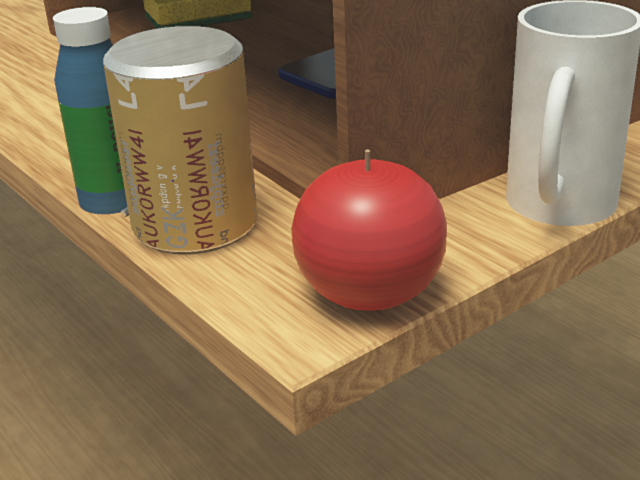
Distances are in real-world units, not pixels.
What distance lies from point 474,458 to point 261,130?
0.735 meters

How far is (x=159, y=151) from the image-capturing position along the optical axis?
1.586 ft

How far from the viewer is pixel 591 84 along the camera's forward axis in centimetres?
48.5

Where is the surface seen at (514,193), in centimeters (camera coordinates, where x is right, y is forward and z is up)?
(11.4, 54.2, 2.7)

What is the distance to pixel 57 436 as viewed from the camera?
1299mm

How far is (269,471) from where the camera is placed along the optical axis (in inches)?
48.14

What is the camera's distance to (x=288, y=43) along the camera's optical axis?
2.605 feet

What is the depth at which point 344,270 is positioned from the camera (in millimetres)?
428

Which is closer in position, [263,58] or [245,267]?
[245,267]

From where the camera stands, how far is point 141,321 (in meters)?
1.531

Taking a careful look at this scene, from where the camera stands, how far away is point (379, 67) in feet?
1.618

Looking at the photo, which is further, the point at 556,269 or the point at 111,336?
the point at 111,336

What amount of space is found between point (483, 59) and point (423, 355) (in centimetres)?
18.1

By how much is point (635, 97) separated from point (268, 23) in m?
0.351

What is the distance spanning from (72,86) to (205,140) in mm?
96

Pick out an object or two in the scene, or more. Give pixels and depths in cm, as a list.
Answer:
- can [183, 137]: 47.9 cm
- mug [588, 111]: 49.3 cm

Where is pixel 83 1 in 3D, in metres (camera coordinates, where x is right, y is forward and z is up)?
(-0.224, 0.876, 0.226)

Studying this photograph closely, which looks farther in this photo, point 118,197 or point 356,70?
point 118,197
